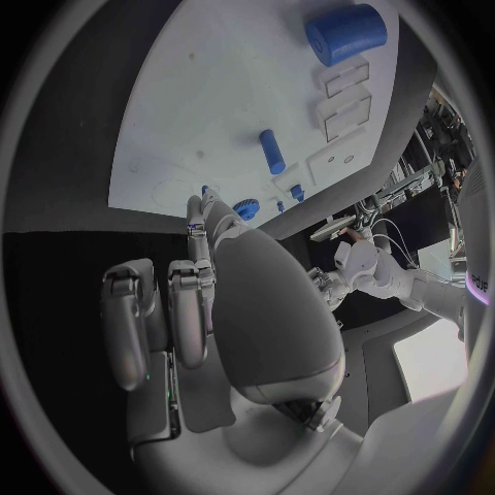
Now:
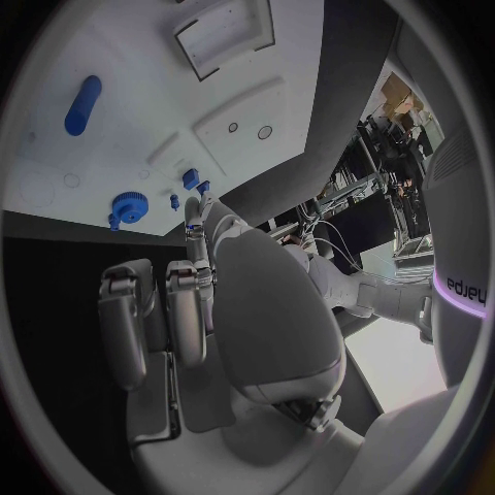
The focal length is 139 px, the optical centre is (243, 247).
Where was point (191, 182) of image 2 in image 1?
[296, 193]
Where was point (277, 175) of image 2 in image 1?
[348, 182]
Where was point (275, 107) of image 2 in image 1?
[358, 144]
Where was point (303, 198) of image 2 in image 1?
[364, 195]
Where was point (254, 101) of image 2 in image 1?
[346, 143]
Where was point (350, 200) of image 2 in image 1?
[407, 193]
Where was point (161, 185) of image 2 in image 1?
[271, 194]
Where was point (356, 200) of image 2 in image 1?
[413, 193]
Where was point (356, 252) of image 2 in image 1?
[413, 249]
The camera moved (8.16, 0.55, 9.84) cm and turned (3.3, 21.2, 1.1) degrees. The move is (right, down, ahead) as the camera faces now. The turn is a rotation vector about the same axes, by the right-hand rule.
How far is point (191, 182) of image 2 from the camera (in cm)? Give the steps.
Same point in image 1: (296, 193)
Lens distortion: too large to triangulate
Depth by eye ≈ 18.3 cm
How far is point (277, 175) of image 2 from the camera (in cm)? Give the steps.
Same point in image 1: (348, 182)
Lens distortion: too large to triangulate
Depth by eye ≈ 32.5 cm
